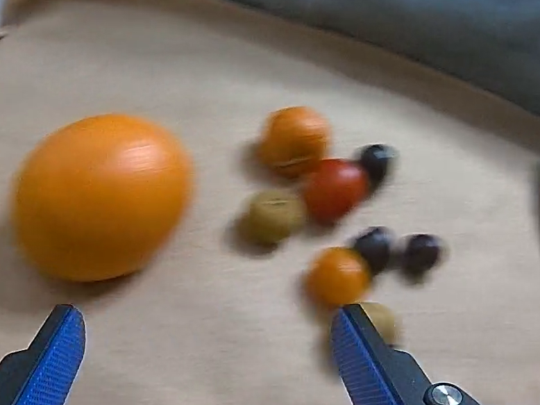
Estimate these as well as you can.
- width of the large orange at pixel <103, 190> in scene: 0.061 m
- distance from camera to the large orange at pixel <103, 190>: 0.149 m
